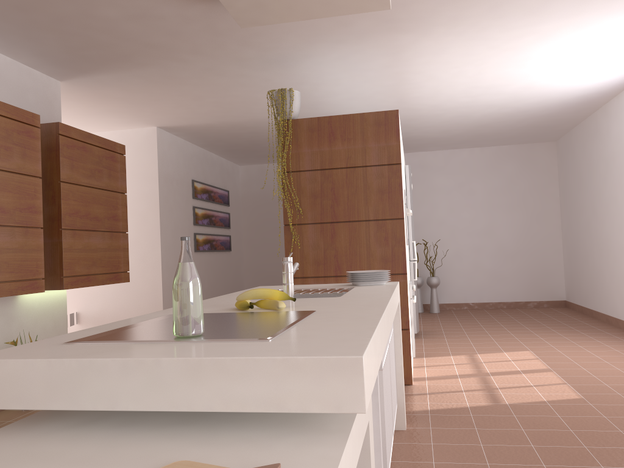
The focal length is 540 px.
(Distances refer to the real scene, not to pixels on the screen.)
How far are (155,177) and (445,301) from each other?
480 centimetres

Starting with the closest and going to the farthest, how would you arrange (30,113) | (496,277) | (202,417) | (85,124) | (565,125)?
(202,417)
(30,113)
(85,124)
(565,125)
(496,277)

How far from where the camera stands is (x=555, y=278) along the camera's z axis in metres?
8.13

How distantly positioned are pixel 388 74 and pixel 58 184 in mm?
2802

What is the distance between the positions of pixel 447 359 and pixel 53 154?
3553mm

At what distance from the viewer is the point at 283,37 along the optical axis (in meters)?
3.78

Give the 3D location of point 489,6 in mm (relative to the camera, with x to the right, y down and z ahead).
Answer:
(1130, -1448, 3438)

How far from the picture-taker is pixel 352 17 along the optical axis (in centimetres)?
351

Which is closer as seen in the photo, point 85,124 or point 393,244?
point 393,244

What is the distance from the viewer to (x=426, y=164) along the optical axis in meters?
8.53

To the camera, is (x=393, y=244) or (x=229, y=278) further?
(x=229, y=278)

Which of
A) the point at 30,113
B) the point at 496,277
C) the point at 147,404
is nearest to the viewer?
the point at 147,404

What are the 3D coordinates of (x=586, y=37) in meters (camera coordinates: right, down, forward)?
(2.05, -1.47, 4.04)

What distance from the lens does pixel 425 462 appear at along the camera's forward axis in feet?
8.13

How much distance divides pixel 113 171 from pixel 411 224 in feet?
10.1

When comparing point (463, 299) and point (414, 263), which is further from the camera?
point (463, 299)

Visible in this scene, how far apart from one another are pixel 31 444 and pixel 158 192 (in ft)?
17.5

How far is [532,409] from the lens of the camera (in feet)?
10.5

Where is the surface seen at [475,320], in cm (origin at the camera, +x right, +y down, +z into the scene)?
(215, 113, 711)

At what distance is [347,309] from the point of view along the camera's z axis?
1722 millimetres

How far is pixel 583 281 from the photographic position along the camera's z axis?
7.19 m

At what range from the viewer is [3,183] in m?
3.31

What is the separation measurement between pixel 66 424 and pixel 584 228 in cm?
717
